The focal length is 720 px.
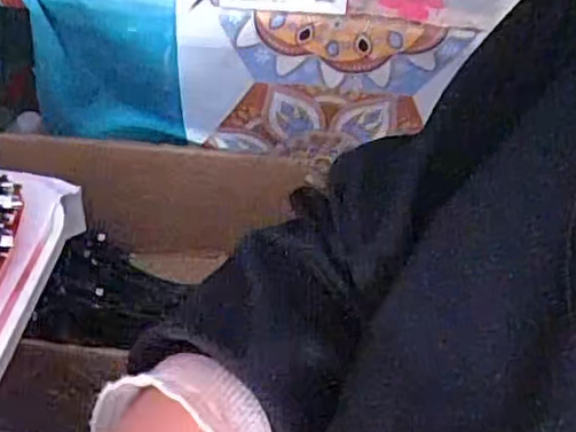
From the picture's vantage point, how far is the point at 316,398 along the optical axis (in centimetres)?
31.2

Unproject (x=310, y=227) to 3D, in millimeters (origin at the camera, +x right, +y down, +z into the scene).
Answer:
(11, 5, 348)

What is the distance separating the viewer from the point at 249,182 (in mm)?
847

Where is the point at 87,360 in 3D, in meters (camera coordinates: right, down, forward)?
(-0.172, 0.123, 0.619)

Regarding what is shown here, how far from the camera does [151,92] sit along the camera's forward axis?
78.0 centimetres

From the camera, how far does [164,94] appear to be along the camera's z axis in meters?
0.784

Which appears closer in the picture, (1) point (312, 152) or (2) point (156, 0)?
(2) point (156, 0)

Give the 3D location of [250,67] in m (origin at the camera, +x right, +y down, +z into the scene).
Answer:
(-0.039, -0.153, 0.730)

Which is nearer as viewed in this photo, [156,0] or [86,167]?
[156,0]

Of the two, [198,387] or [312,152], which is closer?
[198,387]

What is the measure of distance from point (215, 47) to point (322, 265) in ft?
1.414

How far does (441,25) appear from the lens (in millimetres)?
681

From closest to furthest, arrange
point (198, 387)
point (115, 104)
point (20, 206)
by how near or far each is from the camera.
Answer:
1. point (198, 387)
2. point (20, 206)
3. point (115, 104)

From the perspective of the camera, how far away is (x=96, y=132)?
843 mm

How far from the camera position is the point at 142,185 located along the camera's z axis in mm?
845

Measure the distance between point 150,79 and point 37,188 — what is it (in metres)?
0.306

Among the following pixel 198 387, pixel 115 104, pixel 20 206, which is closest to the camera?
pixel 198 387

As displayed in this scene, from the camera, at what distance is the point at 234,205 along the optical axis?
0.869 metres

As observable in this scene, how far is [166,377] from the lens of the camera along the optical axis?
296mm

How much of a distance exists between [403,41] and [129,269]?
0.358 m

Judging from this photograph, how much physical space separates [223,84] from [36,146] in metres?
0.231

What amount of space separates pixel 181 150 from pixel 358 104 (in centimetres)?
21.0

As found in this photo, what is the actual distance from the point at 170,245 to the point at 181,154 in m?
0.135
